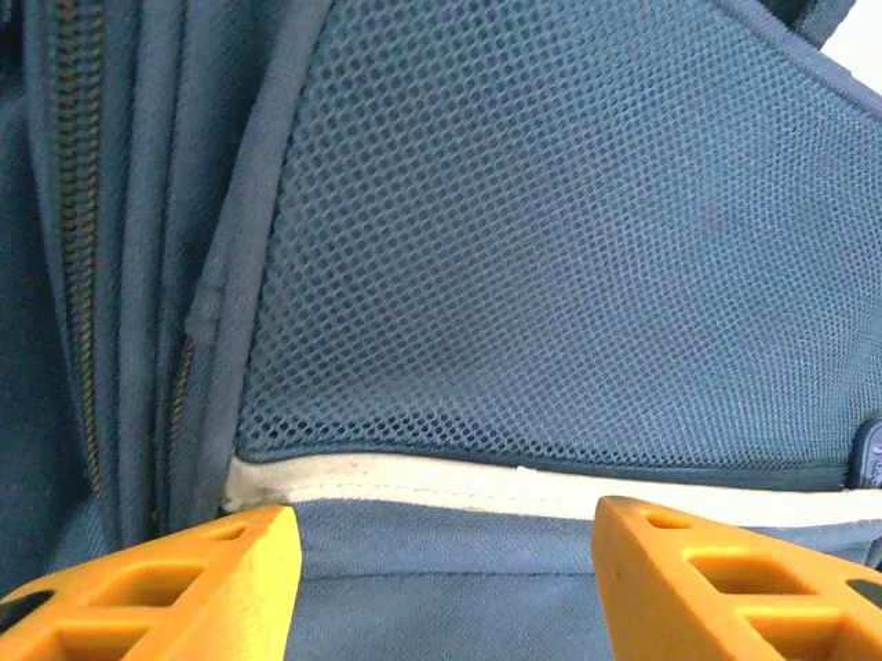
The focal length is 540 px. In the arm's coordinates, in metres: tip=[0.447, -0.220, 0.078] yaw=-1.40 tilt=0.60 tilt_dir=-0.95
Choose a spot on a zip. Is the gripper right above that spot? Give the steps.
Zip: pixel (75, 21)
Where the gripper would land: (423, 508)
Gap right in the picture ≈ -0.045 m
Gap up in the picture ≈ 0.079 m
Picture right, in the arm's axes = (cos(yaw), sin(yaw)) = (cos(-1.40), sin(-1.40)) = (0.170, -0.985)
Picture up, in the arm's axes = (-sin(yaw), cos(yaw)) = (0.985, 0.170)
Move = gap right · picture right + gap up · picture up = -0.045 · (0.170, -0.985) + 0.079 · (0.985, 0.170) = (0.070, 0.058) m
Target = tip + move = (0.447, -0.220) + (0.070, 0.058) = (0.517, -0.162) m
Distance to move = √(0.070² + 0.058²) = 0.091 m
Lined up (within 0.02 m)? 0.091 ≥ 0.02, so no
